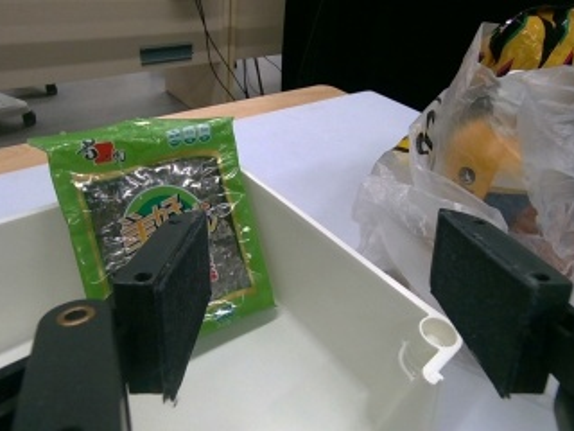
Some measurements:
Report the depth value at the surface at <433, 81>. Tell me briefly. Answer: Looking through the camera, the surface at <433, 81> is about 136.9 centimetres away.
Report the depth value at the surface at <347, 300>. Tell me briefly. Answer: Looking through the camera, the surface at <347, 300> is about 21.8 centimetres away.
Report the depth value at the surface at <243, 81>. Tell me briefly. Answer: Looking through the camera, the surface at <243, 81> is about 182.2 centimetres away.
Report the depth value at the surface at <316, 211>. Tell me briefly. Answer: Looking through the camera, the surface at <316, 211> is about 36.9 centimetres away.
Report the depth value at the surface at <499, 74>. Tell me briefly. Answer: Looking through the camera, the surface at <499, 74> is about 23.7 centimetres away.
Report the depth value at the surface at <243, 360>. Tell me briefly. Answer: Looking through the camera, the surface at <243, 360> is about 23.6 centimetres away.
